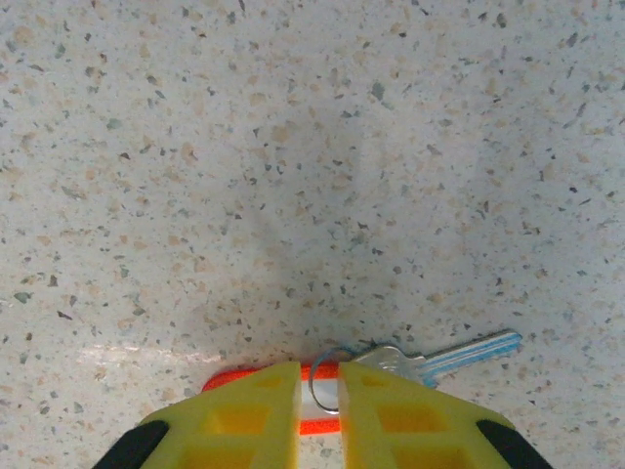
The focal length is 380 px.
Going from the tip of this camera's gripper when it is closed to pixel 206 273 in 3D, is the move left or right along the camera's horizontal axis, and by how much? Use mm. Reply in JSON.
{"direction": "left", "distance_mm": 31}

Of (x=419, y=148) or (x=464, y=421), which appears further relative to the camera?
(x=419, y=148)

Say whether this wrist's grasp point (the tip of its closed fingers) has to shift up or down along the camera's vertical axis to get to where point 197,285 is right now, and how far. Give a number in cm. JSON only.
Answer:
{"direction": "up", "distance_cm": 2.2}

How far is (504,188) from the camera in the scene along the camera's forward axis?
10.2 centimetres

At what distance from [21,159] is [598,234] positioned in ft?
0.510

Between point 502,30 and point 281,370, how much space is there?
98mm

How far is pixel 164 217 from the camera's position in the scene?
0.332ft

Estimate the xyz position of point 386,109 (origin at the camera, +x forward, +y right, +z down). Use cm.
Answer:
(9.7, 1.8, -3.3)

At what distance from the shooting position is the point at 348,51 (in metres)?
0.094

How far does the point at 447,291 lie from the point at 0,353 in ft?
0.419

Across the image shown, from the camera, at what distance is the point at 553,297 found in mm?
108

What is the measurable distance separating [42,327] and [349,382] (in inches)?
3.47

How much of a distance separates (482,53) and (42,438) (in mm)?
164

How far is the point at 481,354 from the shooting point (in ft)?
0.364

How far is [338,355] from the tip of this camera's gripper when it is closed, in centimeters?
1.8

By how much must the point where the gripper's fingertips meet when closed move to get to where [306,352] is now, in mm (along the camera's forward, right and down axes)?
(17, -4, -2)

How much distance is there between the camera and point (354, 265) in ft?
0.344

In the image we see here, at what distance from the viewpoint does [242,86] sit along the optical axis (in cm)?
9.5

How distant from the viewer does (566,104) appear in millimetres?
98

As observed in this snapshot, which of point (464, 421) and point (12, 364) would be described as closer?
point (464, 421)

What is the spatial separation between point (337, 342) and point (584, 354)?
0.074m

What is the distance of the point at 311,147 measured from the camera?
99mm

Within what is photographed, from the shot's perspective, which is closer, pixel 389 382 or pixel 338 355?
pixel 389 382

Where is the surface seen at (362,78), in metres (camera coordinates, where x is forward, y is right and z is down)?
(0.096, 0.012, -0.040)

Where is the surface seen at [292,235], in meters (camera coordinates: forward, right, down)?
(0.103, -0.006, -0.001)
